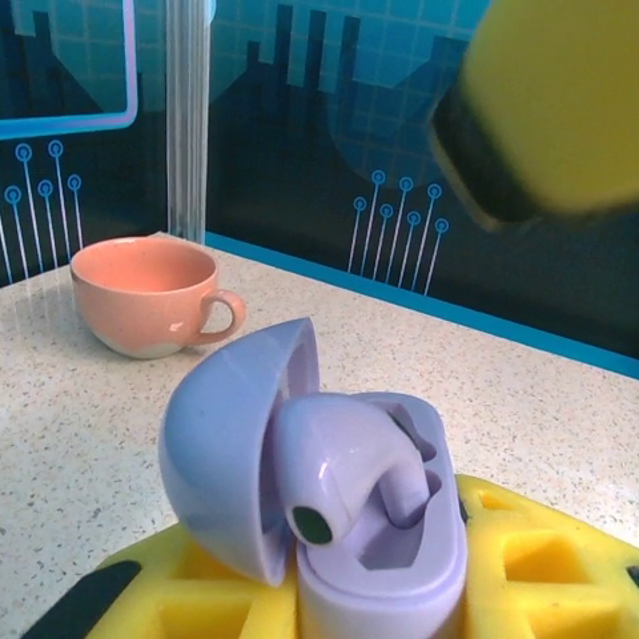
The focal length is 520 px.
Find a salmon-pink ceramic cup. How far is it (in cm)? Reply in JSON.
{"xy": [124, 273], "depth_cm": 47.2}
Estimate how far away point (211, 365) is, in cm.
6.6
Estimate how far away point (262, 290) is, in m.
0.607
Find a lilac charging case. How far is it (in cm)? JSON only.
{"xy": [390, 582], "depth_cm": 5.3}
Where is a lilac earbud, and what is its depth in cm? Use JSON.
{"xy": [340, 446], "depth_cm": 5.6}
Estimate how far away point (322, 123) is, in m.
0.646
